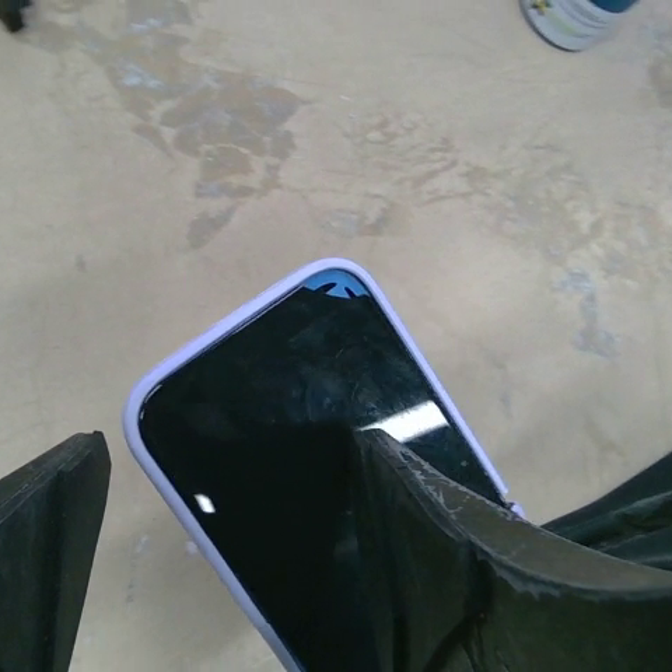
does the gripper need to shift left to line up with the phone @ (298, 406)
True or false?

False.

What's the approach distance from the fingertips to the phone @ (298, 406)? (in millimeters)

Roughly 6mm.

